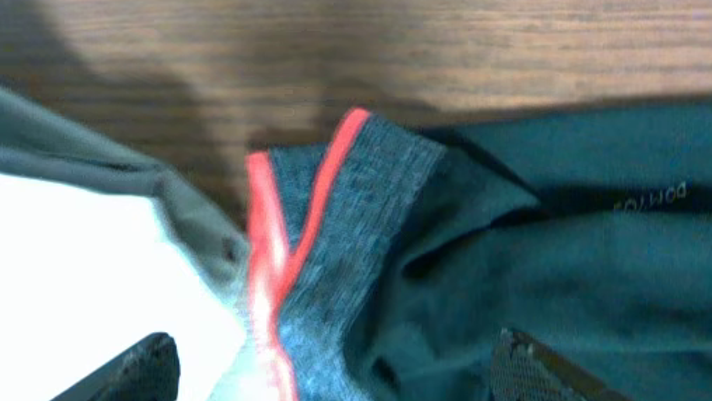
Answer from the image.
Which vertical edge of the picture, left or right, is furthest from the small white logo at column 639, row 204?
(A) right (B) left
(B)
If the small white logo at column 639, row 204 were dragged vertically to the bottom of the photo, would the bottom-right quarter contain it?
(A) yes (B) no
(A)
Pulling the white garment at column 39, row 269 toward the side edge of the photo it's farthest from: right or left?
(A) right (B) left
(A)
